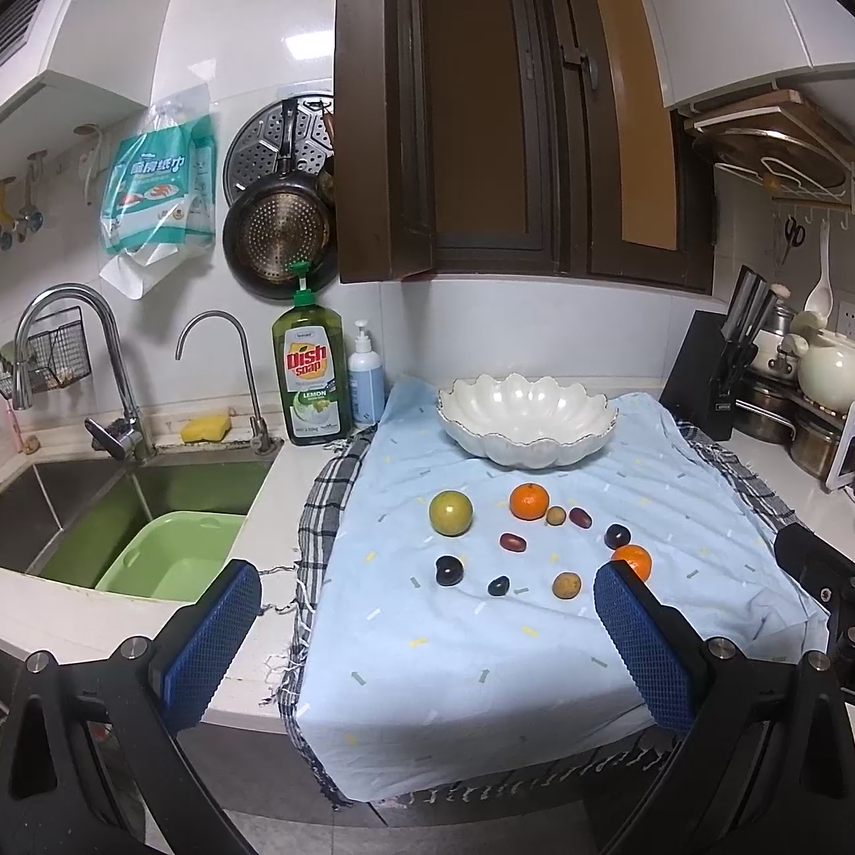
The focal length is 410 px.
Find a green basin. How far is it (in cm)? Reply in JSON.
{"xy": [170, 556], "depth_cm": 65.7}
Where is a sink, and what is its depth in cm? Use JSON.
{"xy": [104, 507], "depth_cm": 55.1}
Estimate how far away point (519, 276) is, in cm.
70.0
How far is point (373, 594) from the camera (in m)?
0.363
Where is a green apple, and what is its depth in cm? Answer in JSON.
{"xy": [450, 513], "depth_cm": 42.4}
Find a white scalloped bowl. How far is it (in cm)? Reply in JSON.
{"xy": [528, 417], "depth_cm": 70.1}
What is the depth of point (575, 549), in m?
0.409
